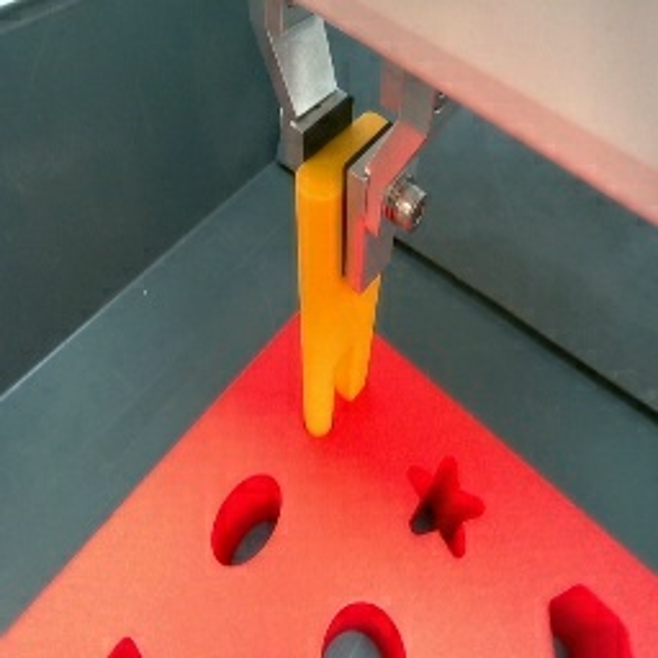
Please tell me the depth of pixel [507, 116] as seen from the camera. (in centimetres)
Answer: 7.1 cm
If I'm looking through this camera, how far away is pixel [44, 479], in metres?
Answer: 0.246 m
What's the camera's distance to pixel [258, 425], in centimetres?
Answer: 21.2 cm
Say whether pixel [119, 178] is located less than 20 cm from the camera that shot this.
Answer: no
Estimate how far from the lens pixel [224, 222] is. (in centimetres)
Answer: 37.0 cm
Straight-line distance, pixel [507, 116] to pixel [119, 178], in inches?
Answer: 11.8 in
